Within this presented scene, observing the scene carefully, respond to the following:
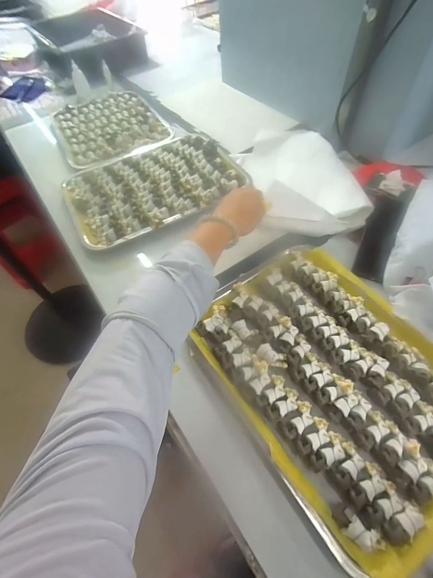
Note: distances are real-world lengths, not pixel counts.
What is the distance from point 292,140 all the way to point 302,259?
0.38 metres

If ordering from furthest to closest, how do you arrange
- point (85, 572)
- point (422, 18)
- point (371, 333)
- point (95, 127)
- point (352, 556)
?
point (95, 127) → point (422, 18) → point (371, 333) → point (352, 556) → point (85, 572)

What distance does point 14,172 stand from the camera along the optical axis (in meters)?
1.15

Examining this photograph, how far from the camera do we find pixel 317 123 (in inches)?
27.03

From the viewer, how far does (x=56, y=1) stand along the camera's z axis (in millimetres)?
1312

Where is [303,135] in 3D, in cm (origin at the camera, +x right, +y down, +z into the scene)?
(20.7, -36.5, 69.0)

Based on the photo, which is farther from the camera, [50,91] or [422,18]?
[50,91]

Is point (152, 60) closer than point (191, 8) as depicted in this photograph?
Yes

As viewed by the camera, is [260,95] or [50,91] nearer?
[260,95]

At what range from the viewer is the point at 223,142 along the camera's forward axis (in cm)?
70.6

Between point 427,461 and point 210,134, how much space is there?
0.76 m

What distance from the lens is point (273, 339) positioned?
39.0 centimetres

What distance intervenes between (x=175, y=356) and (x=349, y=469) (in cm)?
21.8

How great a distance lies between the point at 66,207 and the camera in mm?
585

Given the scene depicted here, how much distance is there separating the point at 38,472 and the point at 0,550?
0.04 metres

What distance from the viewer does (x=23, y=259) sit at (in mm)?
1289

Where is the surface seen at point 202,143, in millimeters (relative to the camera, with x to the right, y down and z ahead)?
(-32, -338, 673)

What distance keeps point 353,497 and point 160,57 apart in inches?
54.43

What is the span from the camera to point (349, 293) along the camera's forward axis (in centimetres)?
43.5

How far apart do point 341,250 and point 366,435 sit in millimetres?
292

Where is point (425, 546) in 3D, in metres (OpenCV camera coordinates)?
(0.190, 0.235, 0.264)

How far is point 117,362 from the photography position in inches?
8.91

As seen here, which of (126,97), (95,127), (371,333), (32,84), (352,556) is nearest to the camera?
(352,556)
